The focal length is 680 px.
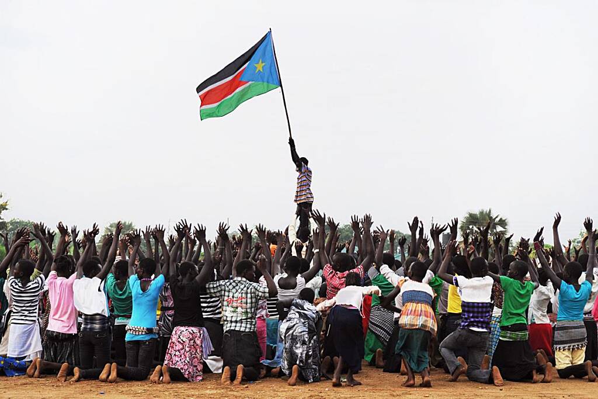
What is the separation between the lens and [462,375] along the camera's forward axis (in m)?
9.37

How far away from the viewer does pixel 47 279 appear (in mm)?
9328

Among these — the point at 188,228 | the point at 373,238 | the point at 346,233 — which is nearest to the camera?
the point at 188,228

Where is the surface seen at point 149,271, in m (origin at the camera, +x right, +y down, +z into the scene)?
(-1.91, 0.92, 8.64)

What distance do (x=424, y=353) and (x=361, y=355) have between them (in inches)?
32.4

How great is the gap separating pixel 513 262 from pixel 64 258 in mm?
5972

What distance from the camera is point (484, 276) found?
8641 millimetres

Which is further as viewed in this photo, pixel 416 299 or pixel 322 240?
pixel 322 240

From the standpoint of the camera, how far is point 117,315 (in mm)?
9367

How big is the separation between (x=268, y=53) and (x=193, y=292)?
27.4ft

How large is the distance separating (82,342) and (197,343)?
1533 millimetres

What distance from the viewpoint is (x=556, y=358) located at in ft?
30.2

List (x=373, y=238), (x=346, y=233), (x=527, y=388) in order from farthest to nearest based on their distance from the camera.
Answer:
(x=346, y=233)
(x=373, y=238)
(x=527, y=388)

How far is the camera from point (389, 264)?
10156mm

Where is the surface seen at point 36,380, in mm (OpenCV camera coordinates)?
(-3457, 2377, 8906)

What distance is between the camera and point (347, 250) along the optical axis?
41.5ft

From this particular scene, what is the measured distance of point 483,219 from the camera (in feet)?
110

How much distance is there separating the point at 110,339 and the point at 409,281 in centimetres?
402

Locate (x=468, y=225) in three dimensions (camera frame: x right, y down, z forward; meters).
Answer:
(8.44, 1.28, 33.75)

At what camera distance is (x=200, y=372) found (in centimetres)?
898

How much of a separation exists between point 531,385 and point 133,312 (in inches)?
205

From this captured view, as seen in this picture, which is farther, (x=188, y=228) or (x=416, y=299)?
(x=188, y=228)

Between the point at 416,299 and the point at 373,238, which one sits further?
the point at 373,238
